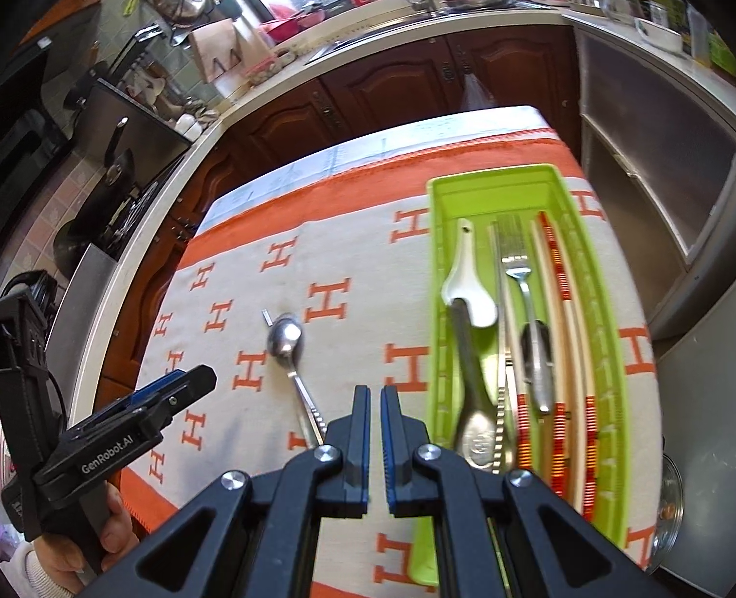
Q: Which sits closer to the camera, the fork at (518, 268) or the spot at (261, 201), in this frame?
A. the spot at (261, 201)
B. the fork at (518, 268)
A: B
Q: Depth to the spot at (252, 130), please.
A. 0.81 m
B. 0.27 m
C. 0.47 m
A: A
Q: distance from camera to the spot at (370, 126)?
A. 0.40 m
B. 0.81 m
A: B
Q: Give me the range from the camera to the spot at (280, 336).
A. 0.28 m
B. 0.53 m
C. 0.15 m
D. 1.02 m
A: A
